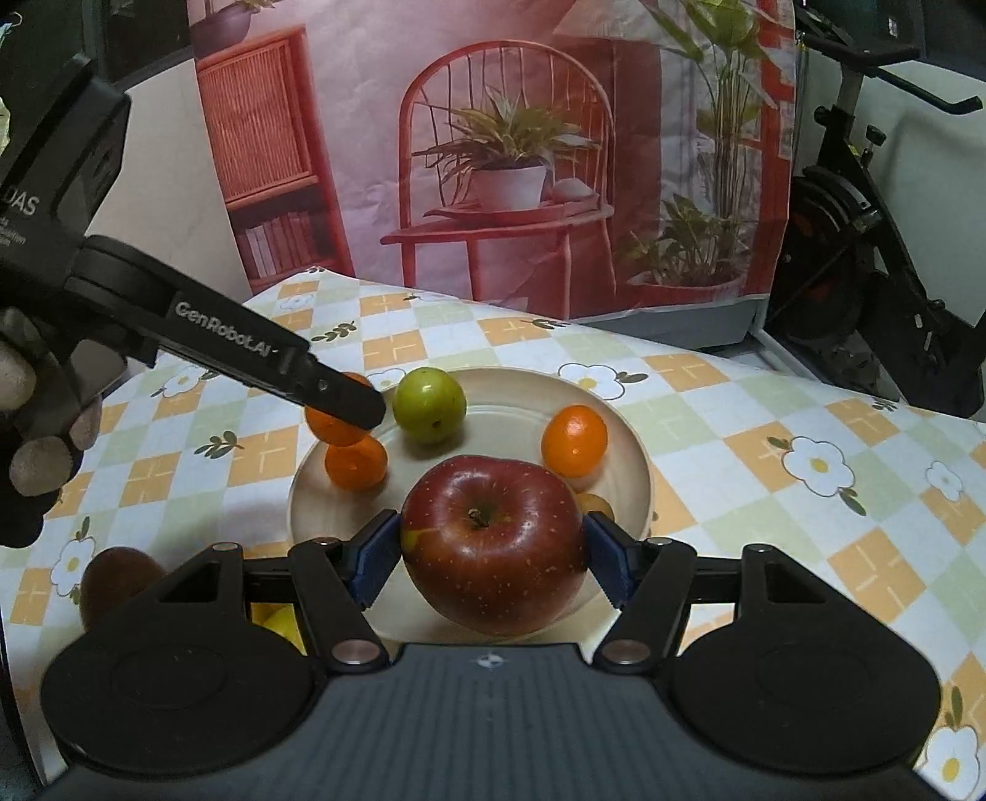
Q1. Looking at the green apple @ (429, 403), how wide is it? Measure in cm. Answer in a sentence.
A1. It's about 4.5 centimeters across.

Q2. Which would the camera see as farther away: the red apple @ (493, 542) or the brown fruit? Answer in a sentence.
A2. The brown fruit sits farther back.

